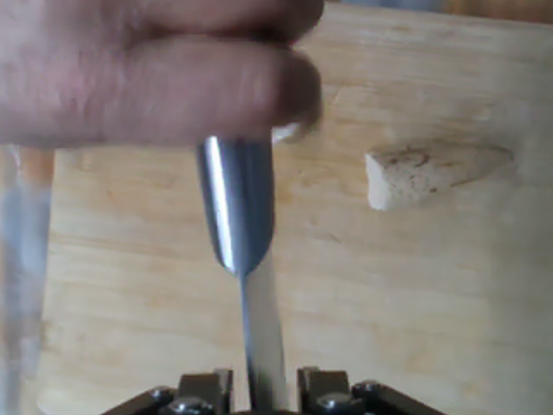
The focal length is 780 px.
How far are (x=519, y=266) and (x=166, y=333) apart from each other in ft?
0.609

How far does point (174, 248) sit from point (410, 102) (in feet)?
0.468

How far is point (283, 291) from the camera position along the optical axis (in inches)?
15.99

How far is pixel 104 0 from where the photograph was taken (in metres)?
0.159

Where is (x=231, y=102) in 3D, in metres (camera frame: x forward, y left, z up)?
(0.152, 0.009, 0.021)

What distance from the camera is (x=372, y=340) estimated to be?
1.333ft

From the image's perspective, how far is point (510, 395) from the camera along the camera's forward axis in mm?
405

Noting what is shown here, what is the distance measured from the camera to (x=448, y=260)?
39.4 cm

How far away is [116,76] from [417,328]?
0.278 m

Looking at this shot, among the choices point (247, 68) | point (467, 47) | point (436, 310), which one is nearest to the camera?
point (247, 68)

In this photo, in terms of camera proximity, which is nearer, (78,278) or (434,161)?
(434,161)

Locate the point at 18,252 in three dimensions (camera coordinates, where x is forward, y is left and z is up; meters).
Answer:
(0.434, 0.143, -0.025)

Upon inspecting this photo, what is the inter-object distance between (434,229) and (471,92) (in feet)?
0.232

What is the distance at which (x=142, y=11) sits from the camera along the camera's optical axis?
0.161 m

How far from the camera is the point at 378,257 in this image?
39.8cm

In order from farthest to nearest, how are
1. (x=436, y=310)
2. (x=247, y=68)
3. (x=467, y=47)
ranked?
(x=436, y=310) > (x=467, y=47) > (x=247, y=68)

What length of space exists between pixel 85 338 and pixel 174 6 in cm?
29.6

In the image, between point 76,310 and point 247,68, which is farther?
point 76,310

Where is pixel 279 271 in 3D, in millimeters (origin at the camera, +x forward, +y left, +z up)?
(404, -2, -33)

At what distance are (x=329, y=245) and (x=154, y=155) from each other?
0.332 ft

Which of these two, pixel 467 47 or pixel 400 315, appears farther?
pixel 400 315

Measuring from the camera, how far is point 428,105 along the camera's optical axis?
0.380 m

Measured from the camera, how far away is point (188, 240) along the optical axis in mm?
406
